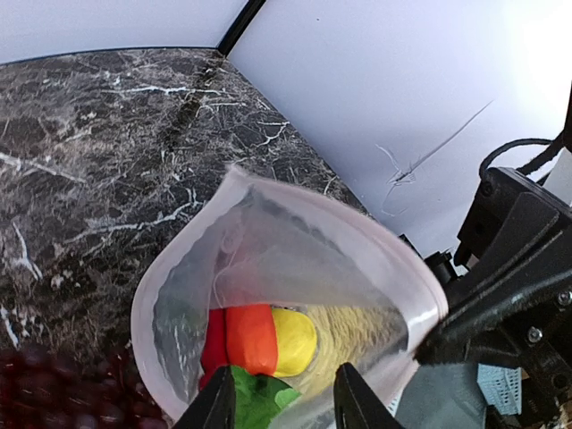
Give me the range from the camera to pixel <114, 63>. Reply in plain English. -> The camera is separated from pixel <114, 63> by 46.5 cm.
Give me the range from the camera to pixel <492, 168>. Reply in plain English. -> The camera is separated from pixel <492, 168> by 11.6 cm.
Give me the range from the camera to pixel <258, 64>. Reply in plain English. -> The camera is separated from pixel <258, 64> by 78.9 cm.
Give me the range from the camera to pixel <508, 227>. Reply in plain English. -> The camera is separated from pixel <508, 227> by 8.8 cm.
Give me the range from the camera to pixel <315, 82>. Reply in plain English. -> The camera is separated from pixel <315, 82> by 73.1 cm.
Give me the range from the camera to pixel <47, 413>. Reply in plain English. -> The camera is separated from pixel <47, 413> by 17.4 cm.
